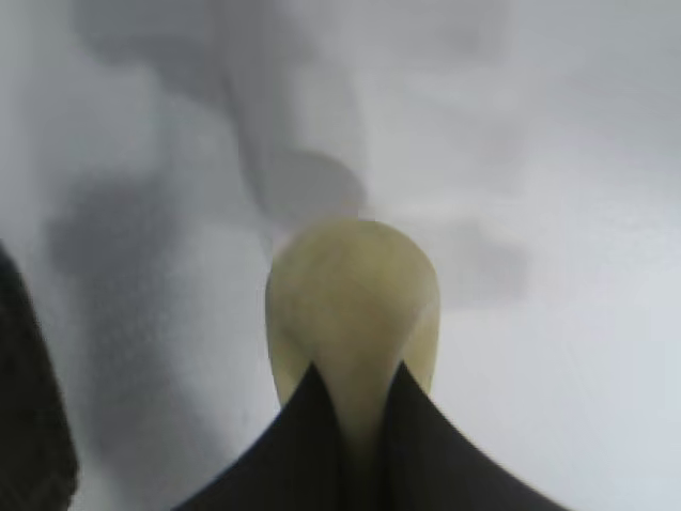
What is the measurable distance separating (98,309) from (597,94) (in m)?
0.216

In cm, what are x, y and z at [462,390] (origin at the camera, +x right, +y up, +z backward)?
(4.7, -5.2, -21.2)

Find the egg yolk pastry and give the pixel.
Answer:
[352, 298]

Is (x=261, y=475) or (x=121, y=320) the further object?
(x=121, y=320)

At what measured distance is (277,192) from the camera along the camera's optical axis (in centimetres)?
21.4

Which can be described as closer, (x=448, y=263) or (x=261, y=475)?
(x=261, y=475)

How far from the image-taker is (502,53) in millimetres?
188

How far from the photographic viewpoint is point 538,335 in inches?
7.97

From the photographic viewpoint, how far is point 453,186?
7.84 inches

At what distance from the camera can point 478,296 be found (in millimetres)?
205

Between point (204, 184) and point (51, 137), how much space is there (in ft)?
0.232

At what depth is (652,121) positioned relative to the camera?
0.599 ft

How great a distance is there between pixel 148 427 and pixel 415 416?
0.640 feet

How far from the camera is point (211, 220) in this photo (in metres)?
0.223

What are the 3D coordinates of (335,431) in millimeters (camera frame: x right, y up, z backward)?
(-1, -27, -86)

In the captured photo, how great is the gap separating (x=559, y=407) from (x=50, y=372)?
0.218 meters

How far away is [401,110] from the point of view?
0.651 ft

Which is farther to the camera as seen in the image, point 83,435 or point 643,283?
point 83,435
